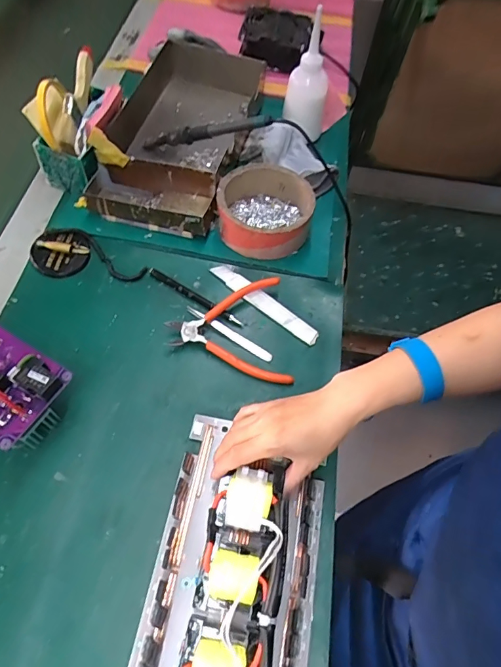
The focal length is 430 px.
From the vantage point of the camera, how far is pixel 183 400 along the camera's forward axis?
1.508 feet

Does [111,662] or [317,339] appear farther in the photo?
[317,339]

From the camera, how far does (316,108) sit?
25.41 inches

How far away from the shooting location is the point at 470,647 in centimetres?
20.2

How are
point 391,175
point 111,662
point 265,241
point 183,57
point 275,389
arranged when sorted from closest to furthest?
1. point 111,662
2. point 275,389
3. point 265,241
4. point 183,57
5. point 391,175

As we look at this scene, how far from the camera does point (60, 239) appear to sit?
536 millimetres

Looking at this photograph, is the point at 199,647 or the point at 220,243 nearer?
the point at 199,647

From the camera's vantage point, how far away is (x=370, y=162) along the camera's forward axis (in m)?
1.33

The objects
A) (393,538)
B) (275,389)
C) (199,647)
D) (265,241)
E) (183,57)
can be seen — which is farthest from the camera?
(183,57)

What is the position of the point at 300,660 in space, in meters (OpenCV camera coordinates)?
(0.040, 0.264, 0.346)

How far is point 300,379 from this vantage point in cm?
47.5

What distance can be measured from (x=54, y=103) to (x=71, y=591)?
0.55 metres

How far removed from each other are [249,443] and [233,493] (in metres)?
0.05

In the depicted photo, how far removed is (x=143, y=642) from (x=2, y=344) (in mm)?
287

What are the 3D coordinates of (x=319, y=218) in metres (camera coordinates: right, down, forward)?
(0.095, -0.159, 0.590)

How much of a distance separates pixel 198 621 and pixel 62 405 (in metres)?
0.24

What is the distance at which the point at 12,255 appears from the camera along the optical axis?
0.53m

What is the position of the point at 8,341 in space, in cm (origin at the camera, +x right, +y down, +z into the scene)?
(-23.0, 0.8, 40.7)

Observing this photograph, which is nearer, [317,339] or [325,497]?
[325,497]

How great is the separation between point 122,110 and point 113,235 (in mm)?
189

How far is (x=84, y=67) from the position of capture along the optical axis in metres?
0.58

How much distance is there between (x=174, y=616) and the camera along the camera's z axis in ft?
1.18

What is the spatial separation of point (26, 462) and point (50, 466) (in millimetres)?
23
